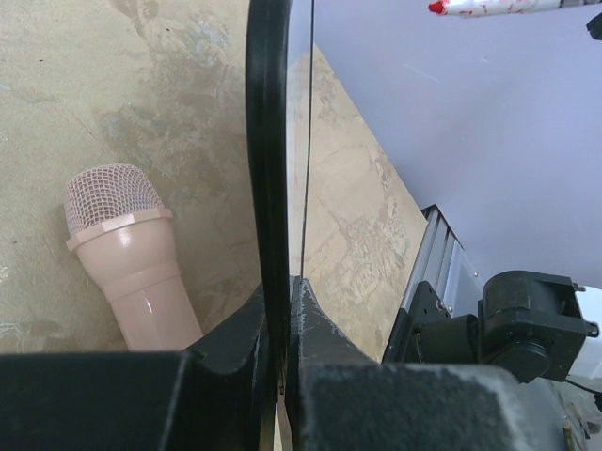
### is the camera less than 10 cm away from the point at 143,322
no

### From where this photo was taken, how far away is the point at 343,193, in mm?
420 mm

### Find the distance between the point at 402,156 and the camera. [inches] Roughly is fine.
24 in

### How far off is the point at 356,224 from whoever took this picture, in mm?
413 mm

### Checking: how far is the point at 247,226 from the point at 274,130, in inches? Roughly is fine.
9 in

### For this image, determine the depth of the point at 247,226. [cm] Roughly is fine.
29 cm

